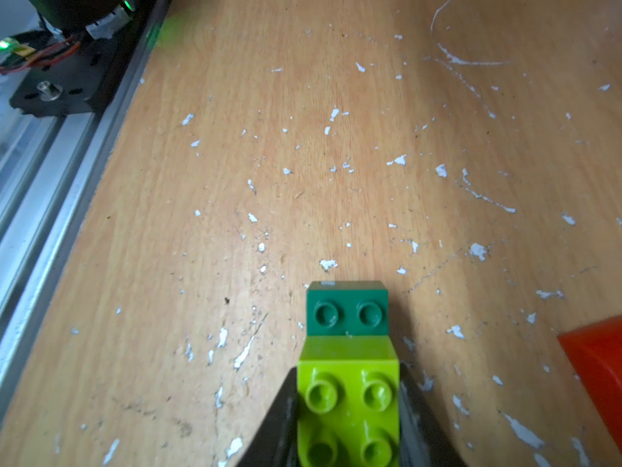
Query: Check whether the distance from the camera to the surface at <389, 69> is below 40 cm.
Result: Yep.
